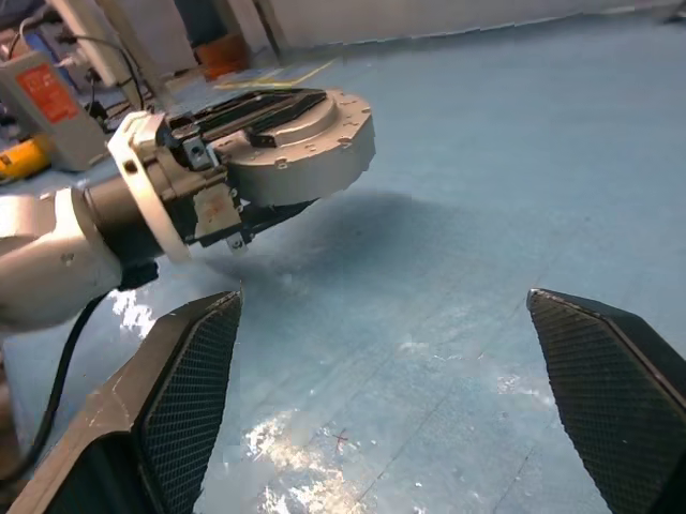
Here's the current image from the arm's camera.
closer to viewer pixel (591, 448) vs pixel (72, 402): pixel (591, 448)
pixel (250, 140) to pixel (345, 326) straight line: 108 millimetres
pixel (72, 402)–pixel (591, 448) distance: 255 millimetres
closer to viewer pixel (250, 282) vs pixel (250, 140): pixel (250, 140)
